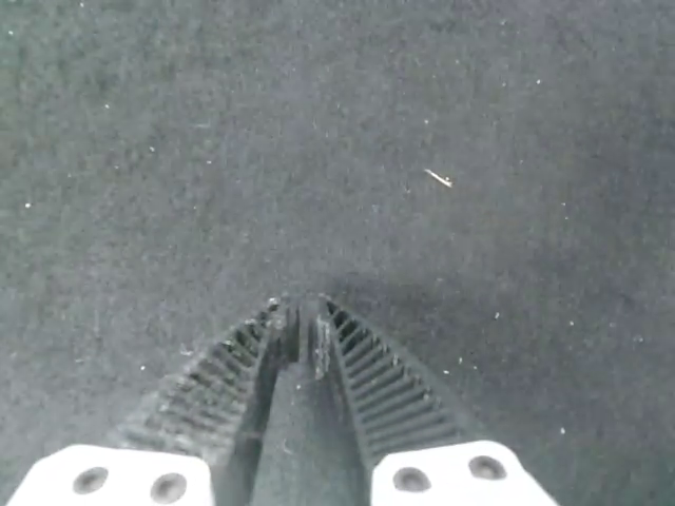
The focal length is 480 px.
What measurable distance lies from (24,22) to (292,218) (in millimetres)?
105

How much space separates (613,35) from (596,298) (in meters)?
0.081

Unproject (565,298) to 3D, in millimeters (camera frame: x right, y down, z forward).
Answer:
(70, 16, 143)

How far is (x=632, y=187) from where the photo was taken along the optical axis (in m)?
0.145

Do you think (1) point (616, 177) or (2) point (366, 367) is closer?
(2) point (366, 367)

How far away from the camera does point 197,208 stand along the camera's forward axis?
13.7 cm

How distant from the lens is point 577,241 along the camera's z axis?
0.143 meters

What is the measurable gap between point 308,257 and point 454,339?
0.047 m

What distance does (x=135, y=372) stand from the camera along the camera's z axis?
0.133 m

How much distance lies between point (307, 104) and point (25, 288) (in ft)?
0.319

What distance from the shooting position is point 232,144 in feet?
0.467

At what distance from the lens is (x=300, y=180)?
13.8 centimetres

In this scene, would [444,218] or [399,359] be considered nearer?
[399,359]

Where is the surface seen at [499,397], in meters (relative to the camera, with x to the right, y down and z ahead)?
(0.047, 0.043, 0.135)

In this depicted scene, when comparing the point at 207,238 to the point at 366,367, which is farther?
the point at 207,238

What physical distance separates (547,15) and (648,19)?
34 mm

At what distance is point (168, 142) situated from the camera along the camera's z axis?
0.141 m

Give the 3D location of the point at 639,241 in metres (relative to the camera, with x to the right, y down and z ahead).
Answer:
(0.094, -0.001, 0.146)

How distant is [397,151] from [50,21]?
0.115m

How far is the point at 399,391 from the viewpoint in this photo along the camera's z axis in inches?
3.80

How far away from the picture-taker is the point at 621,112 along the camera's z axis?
145 mm
